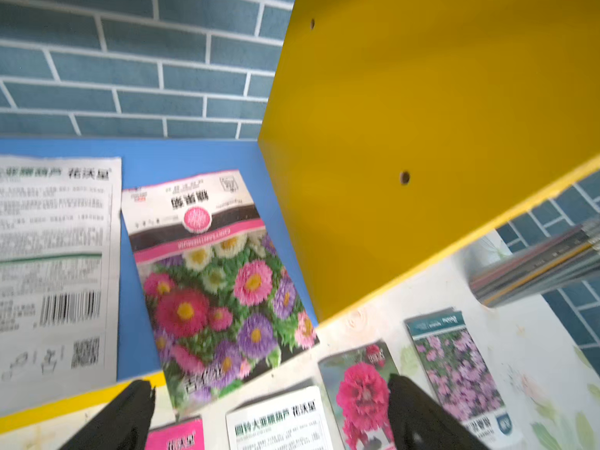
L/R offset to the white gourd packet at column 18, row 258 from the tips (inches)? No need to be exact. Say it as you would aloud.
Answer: seven inches left
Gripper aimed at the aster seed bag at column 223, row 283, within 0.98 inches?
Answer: no
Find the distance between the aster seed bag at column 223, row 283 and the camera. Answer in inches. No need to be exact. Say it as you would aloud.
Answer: eight inches
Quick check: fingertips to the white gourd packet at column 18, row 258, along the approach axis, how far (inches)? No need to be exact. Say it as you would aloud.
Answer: three inches
